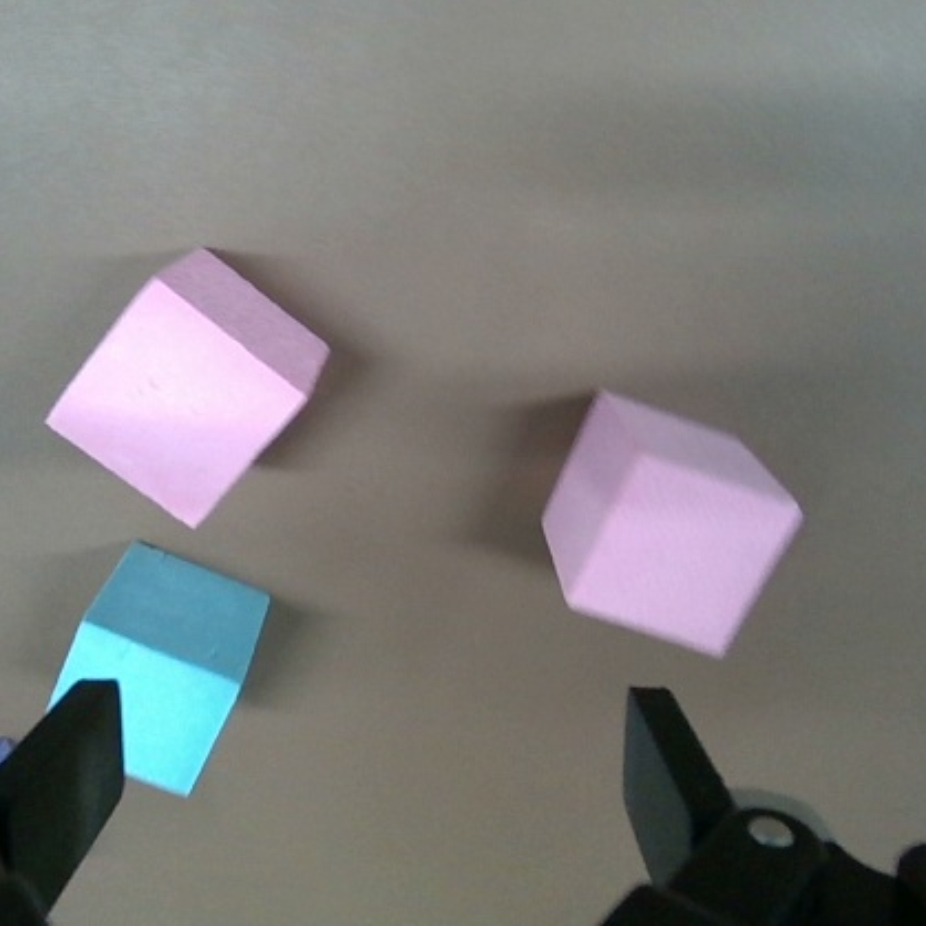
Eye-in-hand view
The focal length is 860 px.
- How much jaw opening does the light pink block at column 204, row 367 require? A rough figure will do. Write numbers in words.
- sixty-one millimetres
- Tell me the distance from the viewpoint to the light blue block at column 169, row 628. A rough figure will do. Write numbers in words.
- three hundred twenty-two millimetres
